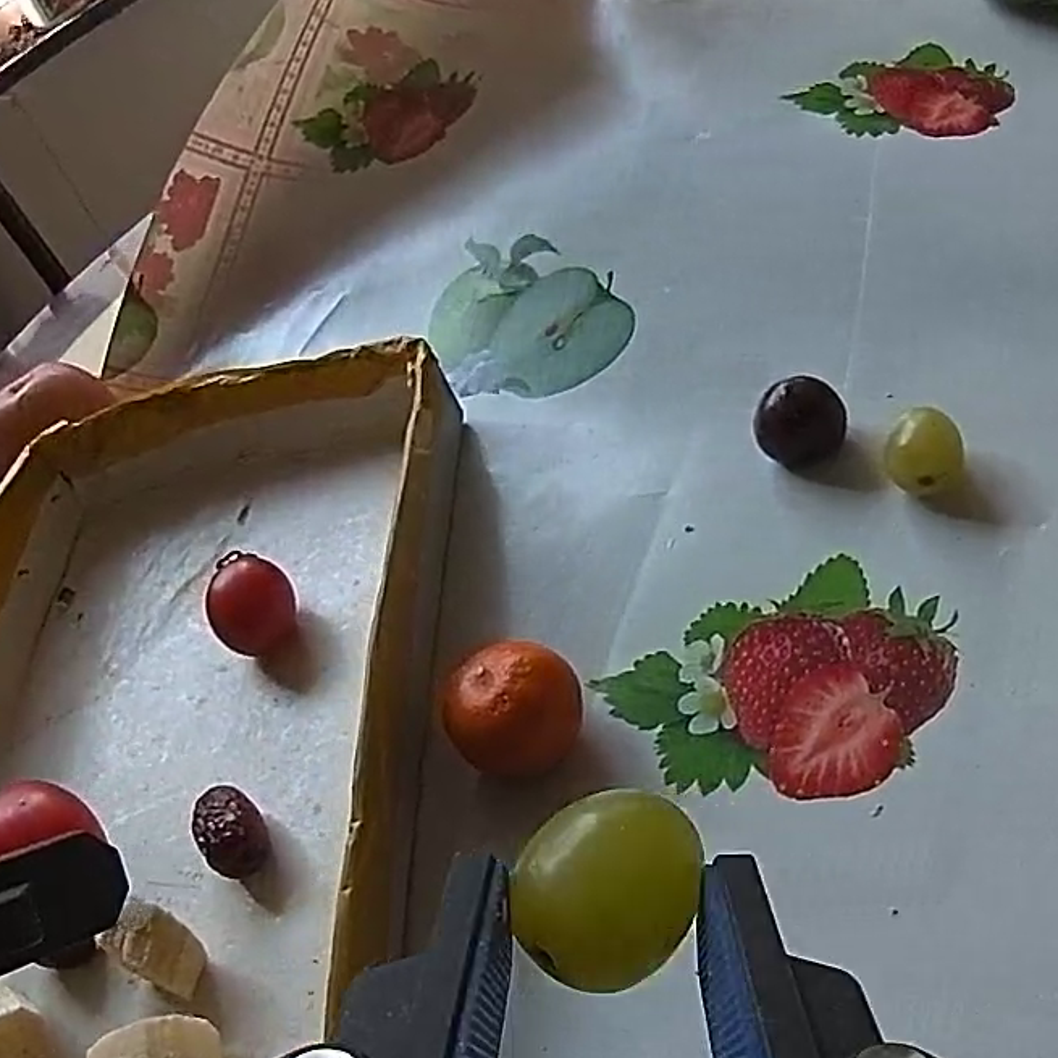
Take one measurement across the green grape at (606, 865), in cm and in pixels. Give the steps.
Actual size ≈ 2.5 cm
Edge pixels: (606, 792), (606, 990)
Apparent size = 990 - 792 = 198 px
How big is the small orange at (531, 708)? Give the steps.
Actual size ≈ 3.6 cm
Edge pixels: (440, 708), (582, 708)
Apparent size = 582 - 440 = 142 px
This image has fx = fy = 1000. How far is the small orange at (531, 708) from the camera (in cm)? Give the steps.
Depth = focal length · actual size / apparent size = 1000 · 3.6 / 142 = 25.4 cm
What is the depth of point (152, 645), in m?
0.334
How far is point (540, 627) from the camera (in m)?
0.292
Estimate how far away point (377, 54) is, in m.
0.454
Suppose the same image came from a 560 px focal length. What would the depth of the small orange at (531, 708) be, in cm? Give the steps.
Depth = focal length · actual size / apparent size = 560 · 3.6 / 142 = 14.2 cm
